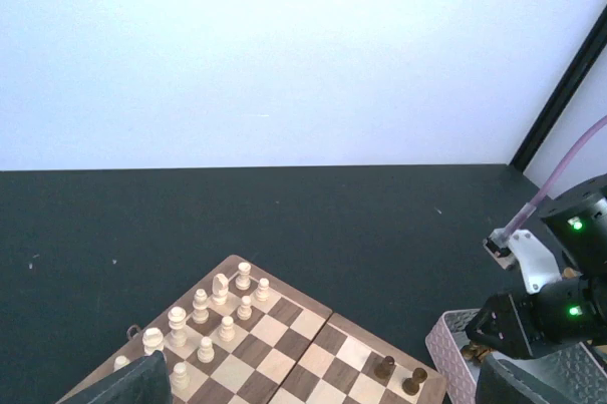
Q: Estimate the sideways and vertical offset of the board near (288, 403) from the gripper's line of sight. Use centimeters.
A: left by 3.5 centimeters / down by 21.8 centimeters
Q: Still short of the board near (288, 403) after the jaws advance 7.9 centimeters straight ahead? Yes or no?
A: yes
